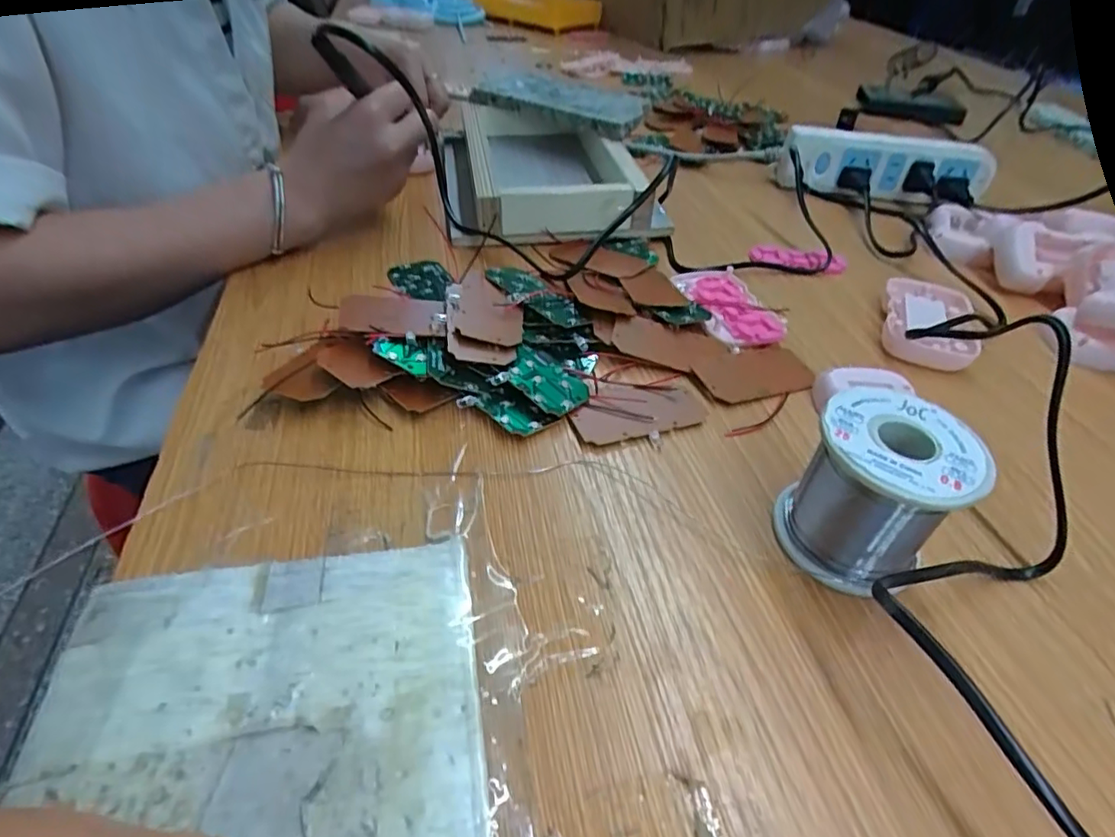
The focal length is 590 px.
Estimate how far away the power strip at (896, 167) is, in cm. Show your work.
Endpoints: (779, 154), (994, 178)
Actual span ≈ 20.5 cm
Span in the image = sqrt((994 - 779)^2 + (178 - 154)^2) = 216 px
Depth = focal length * actual span / span in the image = 590 * 20.5 / 216 = 56.0 cm
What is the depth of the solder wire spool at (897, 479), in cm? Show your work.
Endpoints: (933, 403), (838, 591)
Actual span ≈ 8.9 cm
Span in the image = sqrt((933 - 838)^2 + (591 - 403)^2) = 211 px
Depth = focal length * actual span / span in the image = 590 * 8.9 / 211 = 24.9 cm
